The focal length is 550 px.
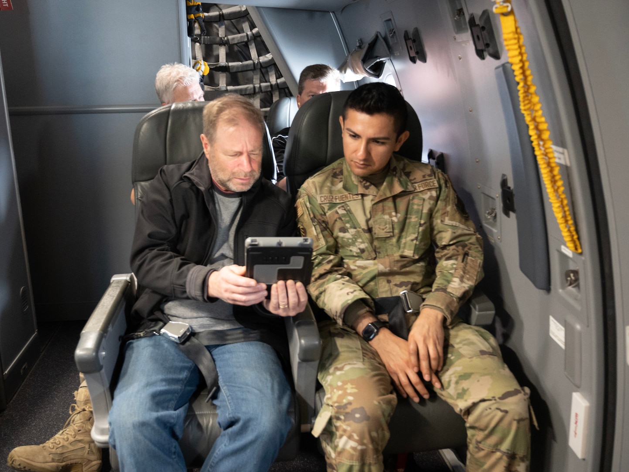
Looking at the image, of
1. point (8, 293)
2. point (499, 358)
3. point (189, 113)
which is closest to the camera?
point (499, 358)

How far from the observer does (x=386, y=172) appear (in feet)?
7.64

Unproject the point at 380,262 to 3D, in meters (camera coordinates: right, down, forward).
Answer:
(0.27, 0.11, 2.24)

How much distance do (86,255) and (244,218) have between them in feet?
6.51

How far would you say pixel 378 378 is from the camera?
187 centimetres

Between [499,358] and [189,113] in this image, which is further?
[189,113]

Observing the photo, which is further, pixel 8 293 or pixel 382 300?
pixel 8 293

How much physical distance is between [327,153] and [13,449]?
1821 millimetres

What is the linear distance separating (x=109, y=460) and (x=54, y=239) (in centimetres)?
170

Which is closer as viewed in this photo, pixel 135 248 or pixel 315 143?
pixel 135 248

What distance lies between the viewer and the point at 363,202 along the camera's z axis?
2286 mm

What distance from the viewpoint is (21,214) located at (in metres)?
3.04

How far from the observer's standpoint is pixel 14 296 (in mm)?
2944

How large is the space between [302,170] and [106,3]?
1810 mm

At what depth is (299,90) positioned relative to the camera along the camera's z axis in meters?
4.12

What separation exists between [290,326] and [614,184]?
1.12 m

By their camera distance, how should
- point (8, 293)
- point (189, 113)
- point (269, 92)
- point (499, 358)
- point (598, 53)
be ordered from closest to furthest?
point (598, 53) → point (499, 358) → point (189, 113) → point (8, 293) → point (269, 92)

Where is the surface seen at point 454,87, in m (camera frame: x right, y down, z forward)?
(0.66, -0.70, 2.61)

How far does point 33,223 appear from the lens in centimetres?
354

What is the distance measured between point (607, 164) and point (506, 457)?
3.11ft

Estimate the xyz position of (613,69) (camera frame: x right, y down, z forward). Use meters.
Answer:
(0.72, -0.40, 1.34)

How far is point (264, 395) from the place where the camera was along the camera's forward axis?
5.88 feet

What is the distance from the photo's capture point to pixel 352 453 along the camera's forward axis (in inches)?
68.0
